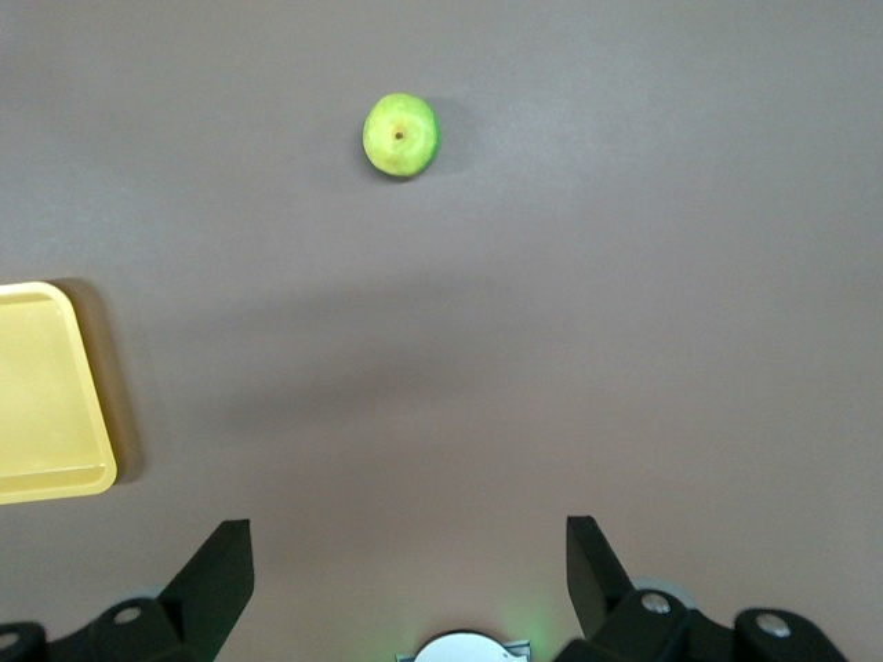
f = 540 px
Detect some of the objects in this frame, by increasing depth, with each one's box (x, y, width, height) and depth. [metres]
- green apple: [363, 92, 77, 86]; 0.516 m
- yellow tray: [0, 283, 116, 220]; 0.662 m

